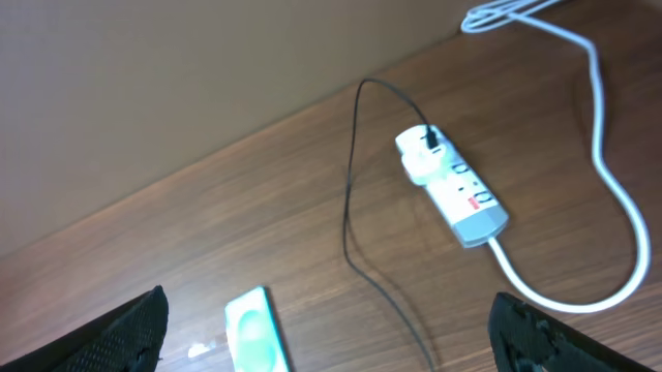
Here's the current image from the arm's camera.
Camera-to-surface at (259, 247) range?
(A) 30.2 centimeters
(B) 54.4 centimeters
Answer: B
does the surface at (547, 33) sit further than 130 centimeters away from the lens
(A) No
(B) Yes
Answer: A
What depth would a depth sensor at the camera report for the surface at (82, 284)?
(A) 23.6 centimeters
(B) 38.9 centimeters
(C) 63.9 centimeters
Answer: C
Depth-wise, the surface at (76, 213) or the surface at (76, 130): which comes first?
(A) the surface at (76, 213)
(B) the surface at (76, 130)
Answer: B
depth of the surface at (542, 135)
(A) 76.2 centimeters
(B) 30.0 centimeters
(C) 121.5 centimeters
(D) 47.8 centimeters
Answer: D
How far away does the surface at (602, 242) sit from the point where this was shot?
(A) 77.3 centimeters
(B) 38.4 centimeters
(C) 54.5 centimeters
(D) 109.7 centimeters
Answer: B
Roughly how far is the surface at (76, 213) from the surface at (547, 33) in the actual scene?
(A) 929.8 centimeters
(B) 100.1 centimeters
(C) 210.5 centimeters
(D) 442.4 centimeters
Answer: B
